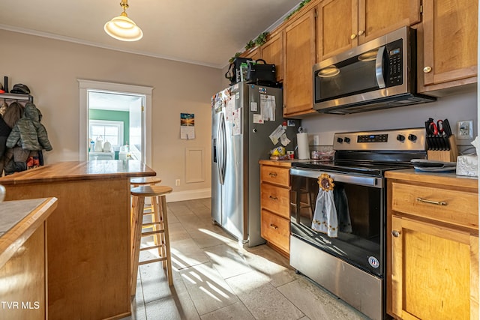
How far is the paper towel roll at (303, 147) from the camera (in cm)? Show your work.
Opposite edges: (302, 132), (304, 159)
Real span ≈ 28.2 cm
Span in the image = √((304 - 302)² + (159 - 132)²) = 27 px
Focal length ≈ 230 px
Distance = focal length · real span / span in the image = 230 · 28.2 / 27 = 240.2 cm
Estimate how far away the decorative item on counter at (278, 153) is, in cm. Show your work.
Opposite edges: (270, 156), (287, 156)
Real span ≈ 17.0 cm
Span in the image = 287 - 270 = 17 px
Distance = focal length · real span / span in the image = 230 · 17.0 / 17 = 230.0 cm
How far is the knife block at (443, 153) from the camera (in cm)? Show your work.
Opposite edges: (426, 151), (457, 151)
Real span ≈ 19.1 cm
Span in the image = 457 - 426 = 31 px
Distance = focal length · real span / span in the image = 230 · 19.1 / 31 = 141.7 cm
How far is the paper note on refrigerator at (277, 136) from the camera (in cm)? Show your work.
Opposite edges: (285, 126), (271, 142)
Real span ≈ 22.2 cm
Span in the image = √((285 - 271)² + (142 - 126)²) = 21 px
Distance = focal length · real span / span in the image = 230 · 22.2 / 21 = 243.1 cm
